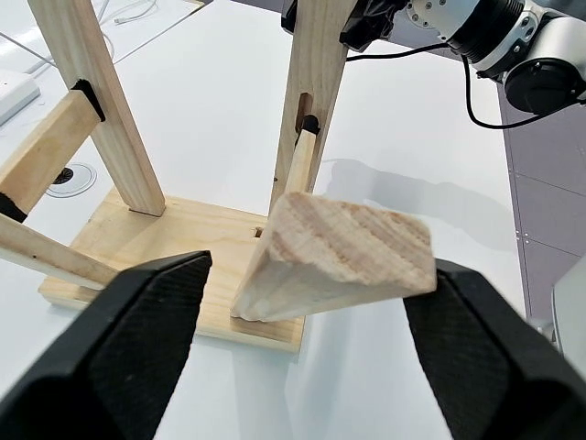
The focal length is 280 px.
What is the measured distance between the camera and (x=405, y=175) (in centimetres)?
40.8

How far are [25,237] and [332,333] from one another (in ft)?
0.784

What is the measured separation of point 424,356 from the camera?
0.259 ft

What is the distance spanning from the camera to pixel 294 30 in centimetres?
18.2

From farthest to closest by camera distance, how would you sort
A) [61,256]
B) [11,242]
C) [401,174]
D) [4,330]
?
[401,174]
[4,330]
[61,256]
[11,242]

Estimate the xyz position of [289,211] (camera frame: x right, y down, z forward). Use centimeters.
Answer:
(-0.2, -0.8, 7.1)

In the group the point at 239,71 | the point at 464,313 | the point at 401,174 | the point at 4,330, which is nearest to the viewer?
the point at 464,313

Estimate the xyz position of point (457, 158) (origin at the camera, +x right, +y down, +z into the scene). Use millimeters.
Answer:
(252, -131, 442)

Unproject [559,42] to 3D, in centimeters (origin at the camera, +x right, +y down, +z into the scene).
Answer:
(23.9, -18.1, 24.6)

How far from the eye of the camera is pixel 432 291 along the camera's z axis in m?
0.075

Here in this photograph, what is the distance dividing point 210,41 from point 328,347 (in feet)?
2.030

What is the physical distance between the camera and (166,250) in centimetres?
27.4

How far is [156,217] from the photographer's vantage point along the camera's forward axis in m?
0.293

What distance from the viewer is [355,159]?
1.363ft

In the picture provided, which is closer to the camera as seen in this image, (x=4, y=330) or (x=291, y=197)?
(x=291, y=197)

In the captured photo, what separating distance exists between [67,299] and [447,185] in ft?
1.544

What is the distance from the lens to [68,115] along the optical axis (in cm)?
17.7

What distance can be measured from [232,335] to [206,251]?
0.554 feet

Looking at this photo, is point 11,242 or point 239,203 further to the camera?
point 239,203

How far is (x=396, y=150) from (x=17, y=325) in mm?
500

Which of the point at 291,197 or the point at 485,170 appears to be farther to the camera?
the point at 485,170

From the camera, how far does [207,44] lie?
55.2 cm

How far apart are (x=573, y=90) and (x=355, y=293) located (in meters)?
0.347
